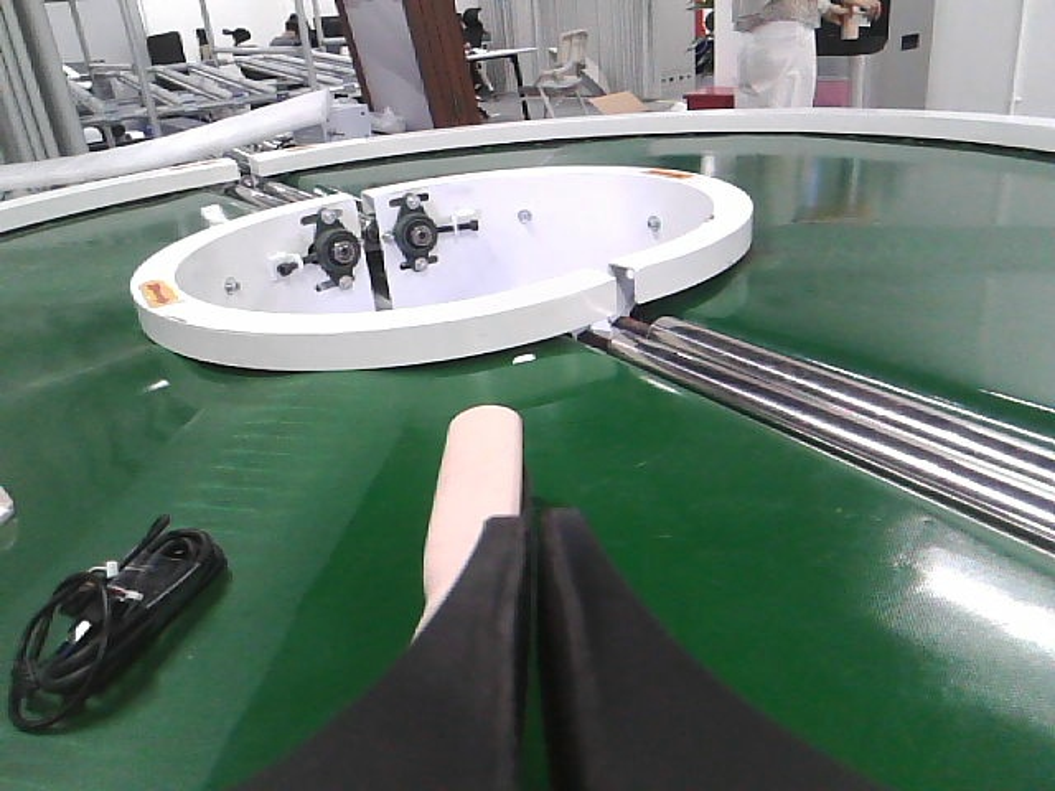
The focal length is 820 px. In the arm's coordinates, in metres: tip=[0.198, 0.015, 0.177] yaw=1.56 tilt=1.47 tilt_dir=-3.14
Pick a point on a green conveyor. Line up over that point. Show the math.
Green conveyor: pixel (887, 627)
Spot straight below the gripper: below the picture
Gap right in the picture ~ 0.134 m
Gap up in the picture ~ 0.157 m
Picture right, in the arm's axes = (cos(yaw), sin(yaw)) = (cos(1.56), sin(1.56)) = (0.011, 1.000)
Picture up, in the arm's axes = (-sin(yaw), cos(yaw)) = (-1.000, 0.011)
Move = gap right * picture right + gap up * picture up = 0.134 * (0.011, 1.000) + 0.157 * (-1.000, 0.011) = (-0.156, 0.136) m
Goal = tip + move = (0.198, 0.015) + (-0.156, 0.136) = (0.042, 0.151) m
Distance to move = sqrt((-0.156)**2 + 0.136**2) = 0.207 m
Already lined up (within 0.02 m)? 0.207 >= 0.02, so no
